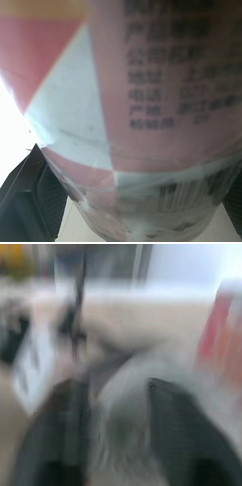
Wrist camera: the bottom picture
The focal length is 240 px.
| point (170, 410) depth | 7.6 cm. |
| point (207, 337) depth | 19.4 cm. |
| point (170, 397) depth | 8.0 cm. |
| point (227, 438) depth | 7.1 cm. |
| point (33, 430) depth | 6.4 cm. |
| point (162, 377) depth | 10.4 cm. |
